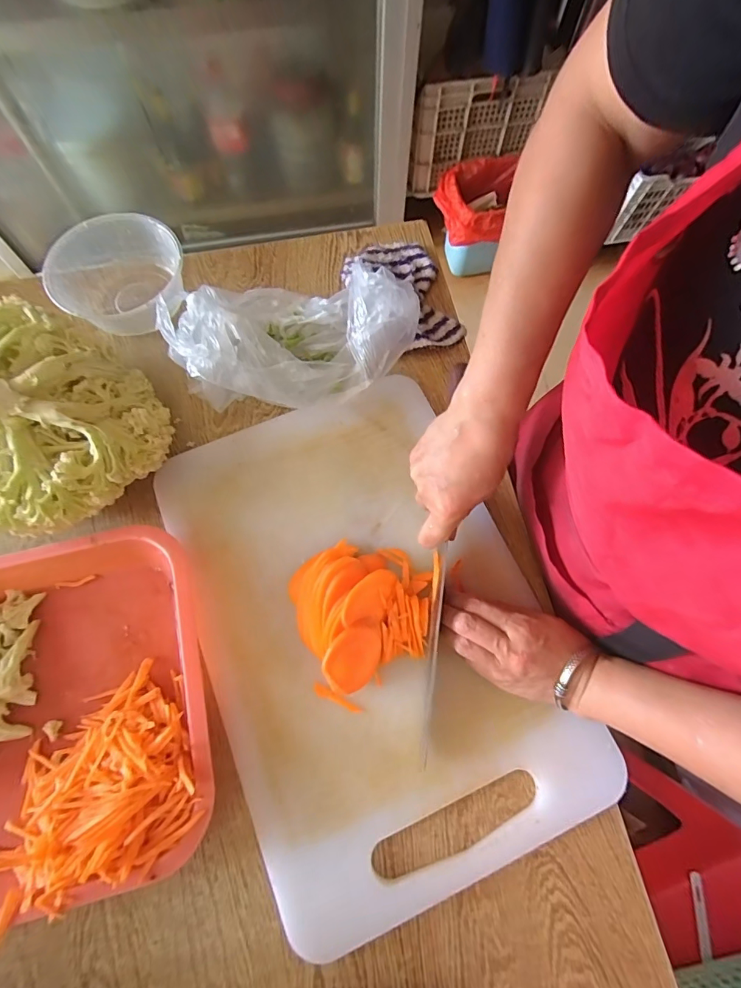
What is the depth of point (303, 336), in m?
0.414
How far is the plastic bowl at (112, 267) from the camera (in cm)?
50.8
